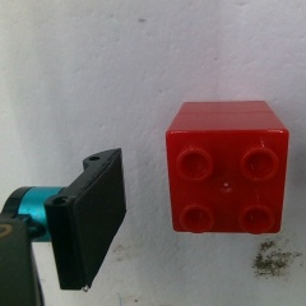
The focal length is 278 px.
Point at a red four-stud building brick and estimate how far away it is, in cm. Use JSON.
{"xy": [226, 168], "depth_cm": 7.1}
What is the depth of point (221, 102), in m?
0.105
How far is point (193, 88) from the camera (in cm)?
10.5
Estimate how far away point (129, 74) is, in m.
0.105
